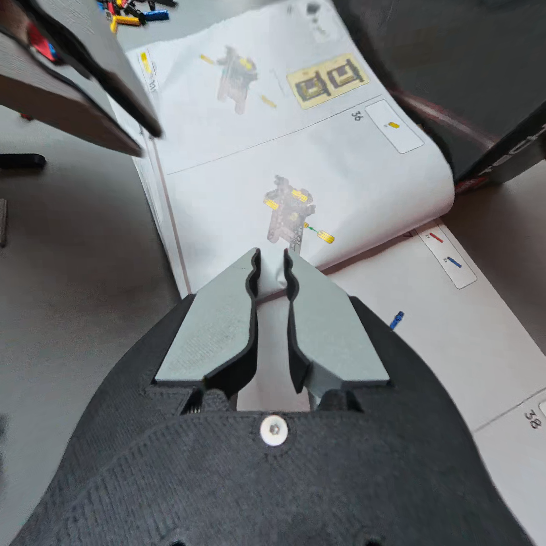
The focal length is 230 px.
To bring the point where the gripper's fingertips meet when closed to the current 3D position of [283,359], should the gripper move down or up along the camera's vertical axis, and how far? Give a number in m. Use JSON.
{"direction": "down", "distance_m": 0.070}

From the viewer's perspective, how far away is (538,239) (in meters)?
0.168

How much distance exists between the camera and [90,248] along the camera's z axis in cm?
17.4

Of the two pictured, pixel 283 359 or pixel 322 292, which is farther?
pixel 283 359

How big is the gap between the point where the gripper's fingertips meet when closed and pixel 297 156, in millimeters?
82

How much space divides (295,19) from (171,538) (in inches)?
12.80

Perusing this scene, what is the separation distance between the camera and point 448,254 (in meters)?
0.163

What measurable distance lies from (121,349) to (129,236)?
8.3 cm

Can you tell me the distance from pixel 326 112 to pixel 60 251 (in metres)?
0.233

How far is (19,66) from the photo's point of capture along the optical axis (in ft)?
0.254

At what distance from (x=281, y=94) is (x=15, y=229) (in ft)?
0.783

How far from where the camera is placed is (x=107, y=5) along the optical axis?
9.20 inches

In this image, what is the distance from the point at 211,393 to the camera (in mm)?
60

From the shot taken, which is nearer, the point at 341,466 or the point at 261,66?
the point at 341,466

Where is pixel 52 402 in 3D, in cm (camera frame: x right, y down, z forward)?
(-14.1, 8.3, 14.7)

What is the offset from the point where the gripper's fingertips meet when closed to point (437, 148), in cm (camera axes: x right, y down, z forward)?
(11.1, -6.9, 0.1)

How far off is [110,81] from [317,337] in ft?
0.408

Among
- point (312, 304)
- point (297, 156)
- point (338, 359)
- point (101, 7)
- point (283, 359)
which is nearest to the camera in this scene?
point (338, 359)

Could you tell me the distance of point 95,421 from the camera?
0.179 ft

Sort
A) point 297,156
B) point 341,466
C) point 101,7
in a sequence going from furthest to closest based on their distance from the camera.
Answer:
1. point 101,7
2. point 297,156
3. point 341,466

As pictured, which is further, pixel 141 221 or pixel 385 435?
pixel 141 221

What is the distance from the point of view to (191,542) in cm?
3.6

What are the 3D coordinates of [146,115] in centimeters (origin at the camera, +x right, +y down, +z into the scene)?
(-5.5, -6.8, 10.0)

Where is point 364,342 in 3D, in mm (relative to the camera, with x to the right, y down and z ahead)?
(30, 23, 75)

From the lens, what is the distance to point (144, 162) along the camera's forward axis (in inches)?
7.38

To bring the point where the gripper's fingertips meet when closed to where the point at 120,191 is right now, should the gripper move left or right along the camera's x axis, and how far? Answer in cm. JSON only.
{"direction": "left", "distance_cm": 12.3}

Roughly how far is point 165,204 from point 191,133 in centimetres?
6.9
